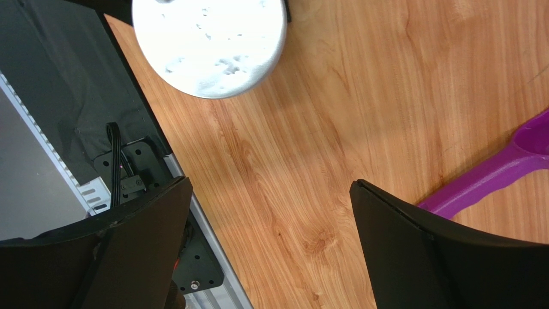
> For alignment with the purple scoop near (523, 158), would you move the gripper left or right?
right
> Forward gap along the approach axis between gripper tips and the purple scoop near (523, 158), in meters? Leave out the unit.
0.068
